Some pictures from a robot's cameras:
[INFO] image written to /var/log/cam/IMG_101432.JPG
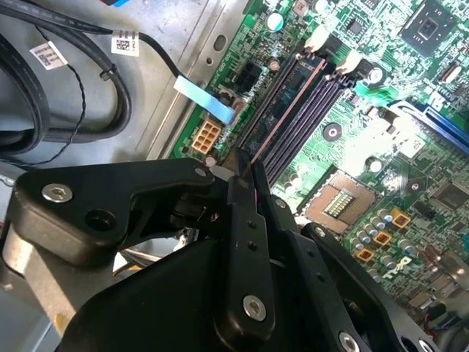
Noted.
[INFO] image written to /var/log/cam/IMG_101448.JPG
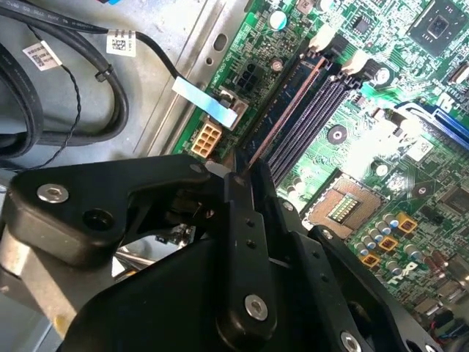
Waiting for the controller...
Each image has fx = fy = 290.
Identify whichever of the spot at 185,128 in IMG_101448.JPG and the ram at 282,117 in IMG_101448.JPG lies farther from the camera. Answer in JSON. {"result": "spot at 185,128 in IMG_101448.JPG"}
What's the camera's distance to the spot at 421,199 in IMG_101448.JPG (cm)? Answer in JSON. {"result_cm": 19.6}
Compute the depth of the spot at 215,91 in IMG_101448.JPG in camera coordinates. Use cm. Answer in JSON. {"result_cm": 16.0}
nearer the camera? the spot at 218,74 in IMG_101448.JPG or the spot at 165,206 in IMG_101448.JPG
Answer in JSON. {"result": "spot at 165,206 in IMG_101448.JPG"}
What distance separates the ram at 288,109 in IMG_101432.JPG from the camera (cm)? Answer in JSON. {"result_cm": 16.6}
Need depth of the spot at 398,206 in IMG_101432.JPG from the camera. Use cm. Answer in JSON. {"result_cm": 20.6}
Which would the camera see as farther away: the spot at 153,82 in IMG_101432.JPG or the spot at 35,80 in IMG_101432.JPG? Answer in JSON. {"result": "spot at 153,82 in IMG_101432.JPG"}
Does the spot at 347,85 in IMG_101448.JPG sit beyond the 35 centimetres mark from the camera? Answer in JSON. {"result": false}
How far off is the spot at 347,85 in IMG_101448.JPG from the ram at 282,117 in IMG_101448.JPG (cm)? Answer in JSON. {"result_cm": 4.6}
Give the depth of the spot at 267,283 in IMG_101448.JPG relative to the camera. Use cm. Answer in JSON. {"result_cm": 7.1}
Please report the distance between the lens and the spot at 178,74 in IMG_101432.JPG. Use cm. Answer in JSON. {"result_cm": 15.1}
